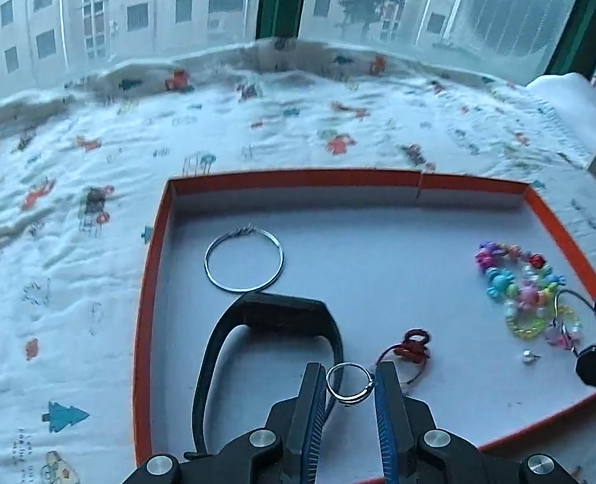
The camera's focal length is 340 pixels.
camera to the spot at pixel (140,448) distance pls
That's 10.7 cm.
camera to the spot at pixel (370,437) distance pls
That's 13.9 cm.
camera to the spot at pixel (398,444) distance pls
That's 7.1 cm.
camera to the spot at pixel (508,82) distance pls
That's 50.9 cm.
camera to the spot at pixel (277,112) distance pls
That's 34.2 cm.
